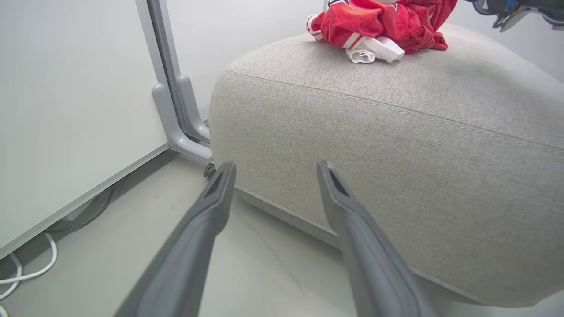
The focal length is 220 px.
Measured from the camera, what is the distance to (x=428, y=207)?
24.1cm

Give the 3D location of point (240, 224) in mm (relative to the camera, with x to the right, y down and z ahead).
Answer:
(-95, 167, 495)

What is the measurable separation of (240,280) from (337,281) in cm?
18.3

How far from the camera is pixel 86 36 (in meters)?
0.373

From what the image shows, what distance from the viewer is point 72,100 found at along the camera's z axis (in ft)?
1.260

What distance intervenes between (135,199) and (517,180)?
691 millimetres

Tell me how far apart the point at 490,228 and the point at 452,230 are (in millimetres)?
34

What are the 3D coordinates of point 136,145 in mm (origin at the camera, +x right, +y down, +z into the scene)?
(-359, -17, 525)

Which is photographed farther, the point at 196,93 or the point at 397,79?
the point at 196,93

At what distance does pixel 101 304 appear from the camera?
0.356 metres

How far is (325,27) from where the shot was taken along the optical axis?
0.303 metres

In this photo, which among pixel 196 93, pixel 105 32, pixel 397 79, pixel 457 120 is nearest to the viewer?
pixel 457 120

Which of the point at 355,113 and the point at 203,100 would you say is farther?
the point at 203,100

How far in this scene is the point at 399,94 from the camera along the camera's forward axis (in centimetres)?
24.3

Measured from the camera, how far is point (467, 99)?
22.4 centimetres

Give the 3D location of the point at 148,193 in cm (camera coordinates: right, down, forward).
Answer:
(-34.9, 11.0, 55.5)

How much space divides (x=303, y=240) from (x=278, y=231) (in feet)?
0.192

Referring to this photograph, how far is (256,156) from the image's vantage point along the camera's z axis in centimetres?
34.8

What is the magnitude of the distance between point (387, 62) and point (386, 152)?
12.6 centimetres

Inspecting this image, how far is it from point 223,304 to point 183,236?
1.279 ft

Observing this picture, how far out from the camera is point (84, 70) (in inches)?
15.23

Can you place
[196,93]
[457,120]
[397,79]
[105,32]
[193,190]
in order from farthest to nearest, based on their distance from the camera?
[196,93]
[193,190]
[105,32]
[397,79]
[457,120]

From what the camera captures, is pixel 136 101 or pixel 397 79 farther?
pixel 136 101
